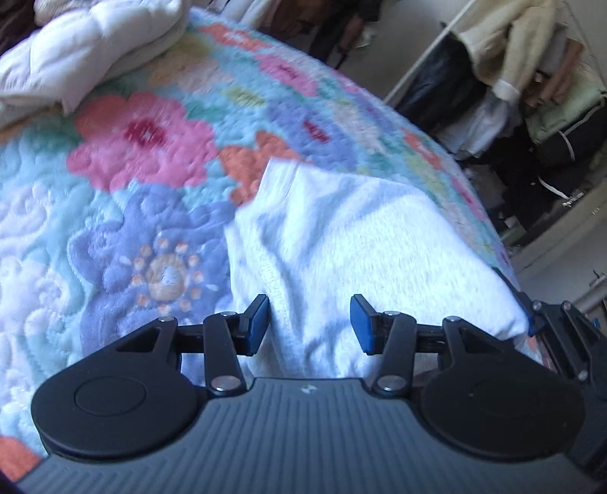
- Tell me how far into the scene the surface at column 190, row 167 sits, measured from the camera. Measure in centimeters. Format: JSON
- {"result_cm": 23.8}
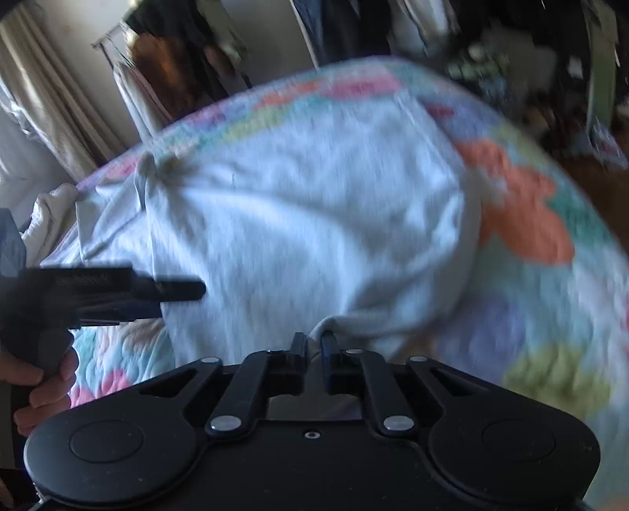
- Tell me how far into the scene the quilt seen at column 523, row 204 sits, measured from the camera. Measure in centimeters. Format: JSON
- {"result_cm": 18.3}
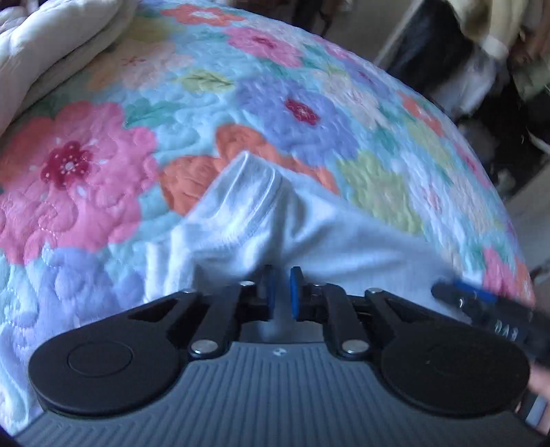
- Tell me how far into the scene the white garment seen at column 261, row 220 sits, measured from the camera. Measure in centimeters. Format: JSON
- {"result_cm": 14.8}
